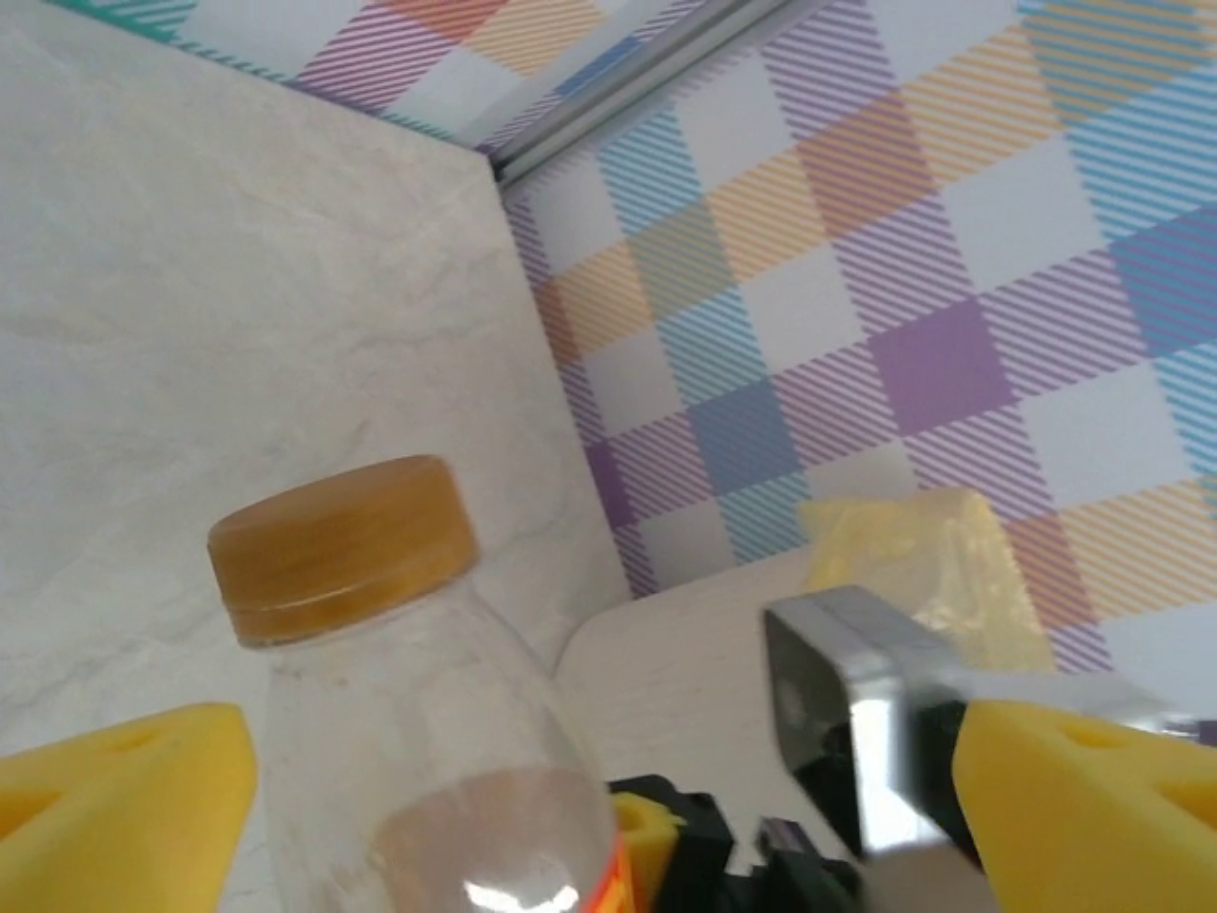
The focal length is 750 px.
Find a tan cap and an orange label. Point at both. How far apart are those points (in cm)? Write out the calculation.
Tan cap: pixel (356, 543), depth: about 10.6 cm
Orange label: pixel (615, 883), depth: about 12.8 cm
Gap across the image: about 7.2 cm
Depth gap = 12.8 - 10.6 = 2.2 cm
Distance = sqrt(gap across the image^2 + depth gap^2) = sqrt(7.2^2 + 2.2^2) = 7.5 cm
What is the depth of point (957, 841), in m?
0.127
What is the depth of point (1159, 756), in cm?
7.3
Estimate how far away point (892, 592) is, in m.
0.388
